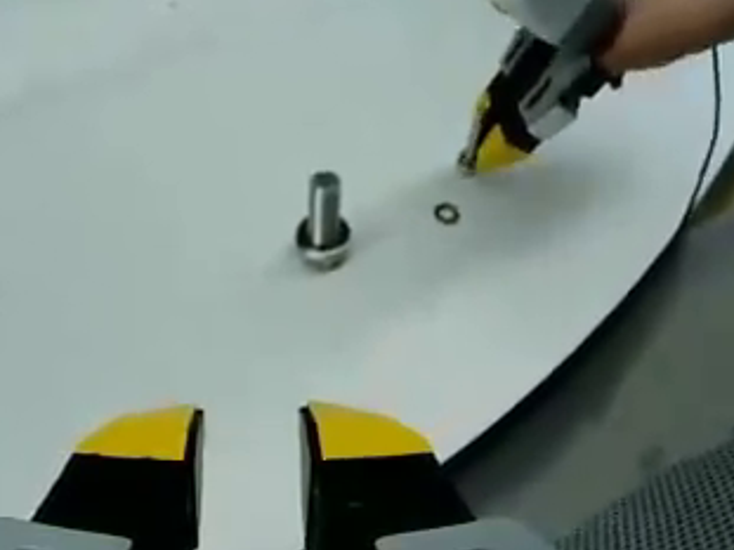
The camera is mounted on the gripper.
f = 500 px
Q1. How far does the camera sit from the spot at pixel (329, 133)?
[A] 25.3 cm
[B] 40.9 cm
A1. [B]

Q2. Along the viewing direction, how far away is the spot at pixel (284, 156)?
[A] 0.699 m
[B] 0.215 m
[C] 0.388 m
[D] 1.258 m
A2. [C]

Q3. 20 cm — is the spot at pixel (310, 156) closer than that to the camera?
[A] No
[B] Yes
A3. [A]

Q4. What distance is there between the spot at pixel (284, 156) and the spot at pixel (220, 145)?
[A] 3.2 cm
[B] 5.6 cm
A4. [B]

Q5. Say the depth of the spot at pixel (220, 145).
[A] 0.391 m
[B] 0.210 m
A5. [A]

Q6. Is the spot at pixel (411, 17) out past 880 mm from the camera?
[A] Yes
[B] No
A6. [B]

